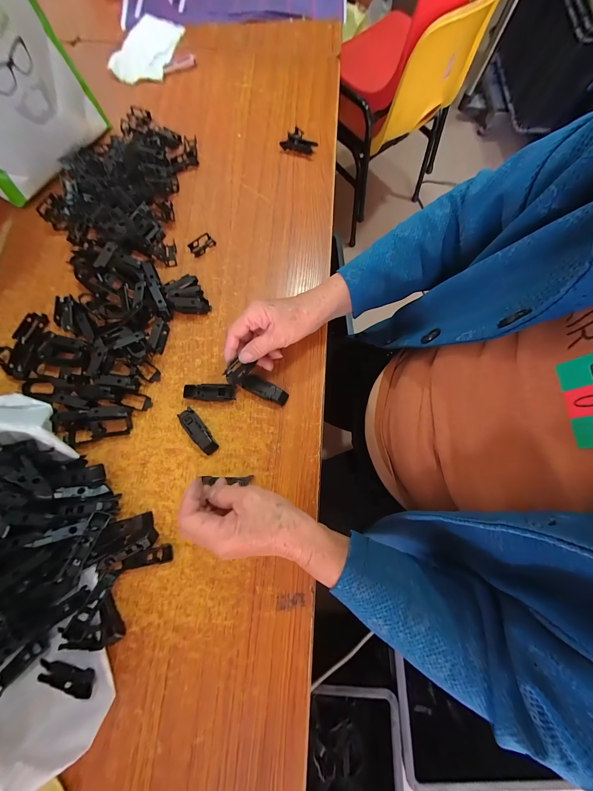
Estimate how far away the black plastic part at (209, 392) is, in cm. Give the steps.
Endpoints: (183, 392), (235, 392)
True size ≈ 7.1 cm
Size in pixels = 235 − 183 = 52 px
Focal length ≈ 270 px
Distance = focal length × true size / size in pixels = 270 × 7.1 / 52 = 36.9 cm
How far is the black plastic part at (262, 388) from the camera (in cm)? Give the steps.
Endpoints: (244, 378), (287, 401)
True size ≈ 6.6 cm
Size in pixels = √((287 − 244)² + (401 − 378)²) = 49 px
Distance = focal length × true size / size in pixels = 270 × 6.6 / 49 = 36.4 cm
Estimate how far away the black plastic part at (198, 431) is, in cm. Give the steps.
Endpoints: (182, 411), (213, 453)
True size ≈ 6.8 cm
Size in pixels = √((213 − 182)² + (453 − 411)²) = 52 px
Distance = focal length × true size / size in pixels = 270 × 6.8 / 52 = 35.3 cm
